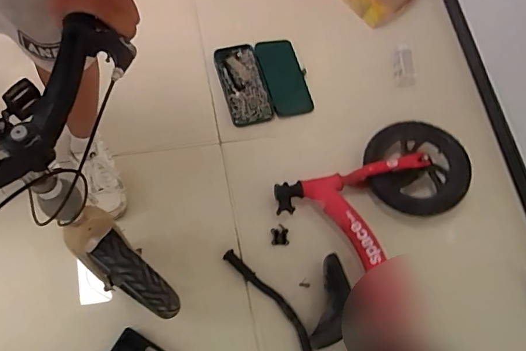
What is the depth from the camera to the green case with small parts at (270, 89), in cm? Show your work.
Edge pixels: (222, 89), (305, 72)
Physical span across the line of sight: about 23.9 cm
Span in pixels = sqrt((305 - 222)^2 + (89 - 72)^2) = 85 px
Focal length: about 440 px
Depth = focal length * physical span / span in pixels = 440 * 23.9 / 85 = 123.7 cm
